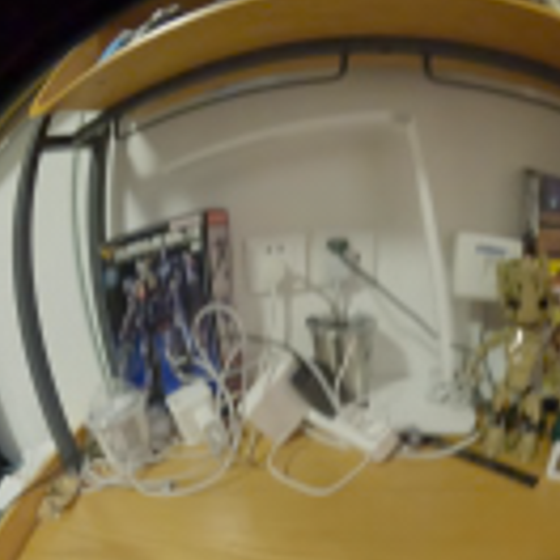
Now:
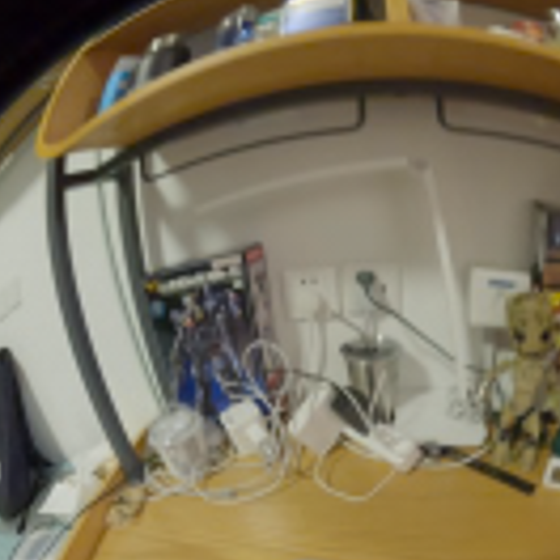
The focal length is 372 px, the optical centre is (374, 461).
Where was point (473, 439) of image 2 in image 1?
[460, 425]
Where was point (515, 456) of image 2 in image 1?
[511, 443]
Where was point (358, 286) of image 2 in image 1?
[330, 253]
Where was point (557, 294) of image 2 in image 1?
[553, 263]
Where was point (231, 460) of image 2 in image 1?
[175, 448]
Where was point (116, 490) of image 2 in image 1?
[50, 479]
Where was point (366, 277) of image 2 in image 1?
[339, 244]
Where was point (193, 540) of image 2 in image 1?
[121, 539]
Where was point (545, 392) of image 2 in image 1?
[541, 374]
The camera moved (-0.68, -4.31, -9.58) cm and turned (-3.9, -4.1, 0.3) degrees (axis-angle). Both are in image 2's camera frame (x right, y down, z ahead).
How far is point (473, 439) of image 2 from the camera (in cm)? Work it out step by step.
In image 1: (460, 425)
Lens distortion: small
Without the rotation = (460, 425) rotated by (3.9, 4.1, -0.3) degrees = (489, 398)
Shift in y = 398 - 439 = -41 px
Pixels from centre = 398 - 461 = -63 px
Depth = (focal length * move down - pixels from centre * move ahead) / shift = (372 * (-4.31) - (-63) * (-9.58)) / (-41) = (-1603.32 - 603.54) / (-41) = -2206.86 / (-41) = 53.8 cm
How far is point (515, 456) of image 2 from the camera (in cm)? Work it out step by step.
In image 1: (511, 443)
Lens distortion: too large to triangulate
Depth ≈ 50.6 cm
